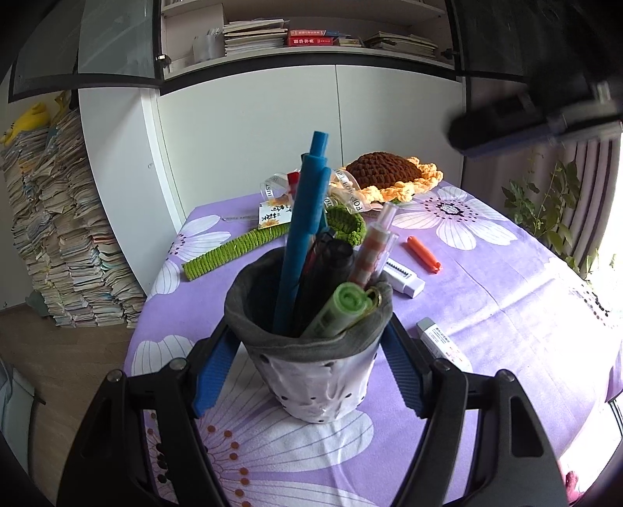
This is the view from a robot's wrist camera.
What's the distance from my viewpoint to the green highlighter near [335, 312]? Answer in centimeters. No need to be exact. Roughly 6 centimeters.
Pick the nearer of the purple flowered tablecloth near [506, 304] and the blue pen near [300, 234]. The blue pen.
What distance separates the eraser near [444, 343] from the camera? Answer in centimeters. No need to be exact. Roughly 16 centimeters.
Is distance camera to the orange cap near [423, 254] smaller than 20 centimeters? No.
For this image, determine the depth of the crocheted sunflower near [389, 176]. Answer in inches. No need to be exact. Roughly 13 inches.
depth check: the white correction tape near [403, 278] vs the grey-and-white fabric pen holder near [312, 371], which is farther The white correction tape.
